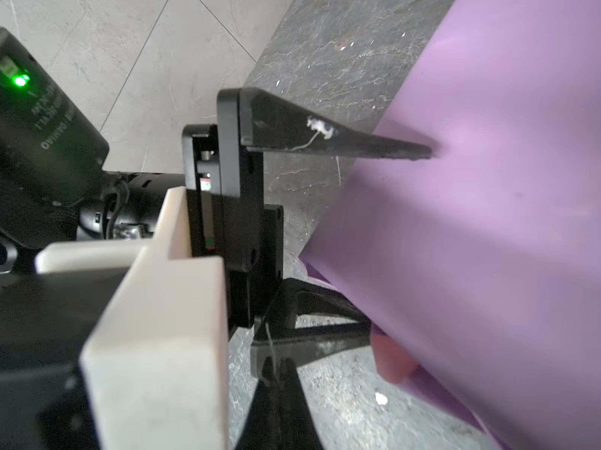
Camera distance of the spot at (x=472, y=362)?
7.8 centimetres
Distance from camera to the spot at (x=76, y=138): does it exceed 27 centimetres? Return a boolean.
false
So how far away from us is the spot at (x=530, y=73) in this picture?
10.0 centimetres
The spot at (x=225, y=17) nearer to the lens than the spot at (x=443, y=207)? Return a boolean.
false
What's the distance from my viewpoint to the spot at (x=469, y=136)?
10.6 centimetres
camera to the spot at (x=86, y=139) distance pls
11.4 centimetres
